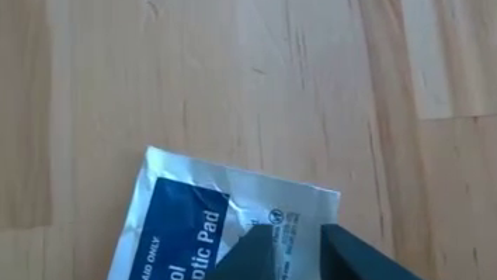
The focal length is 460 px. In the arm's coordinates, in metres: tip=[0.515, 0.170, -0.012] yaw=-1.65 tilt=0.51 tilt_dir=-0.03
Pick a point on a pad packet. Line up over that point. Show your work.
Pad packet: at (176, 238)
Going straight down, the gripper lands at: (298, 243)
Error right in the picture ≈ -0.026 m
Error up in the picture ≈ 0.001 m
Picture right, in the arm's axes = (cos(yaw), sin(yaw)) = (cos(-1.65), sin(-1.65)) = (-0.079, -0.997)
Picture up, in the arm's axes = (-sin(yaw), cos(yaw)) = (0.997, -0.079)
Move = error right × picture right + error up × picture up = -0.026 × (-0.079, -0.997) + 0.001 × (0.997, -0.079) = (0.003, 0.026) m
New position = tip + move = (0.515, 0.170) + (0.003, 0.026) = (0.518, 0.196) m
Length of the move = √(0.003² + 0.026²) = 0.026 m
Already lined up (within 0.02 m)? 0.026 ≥ 0.02, so no
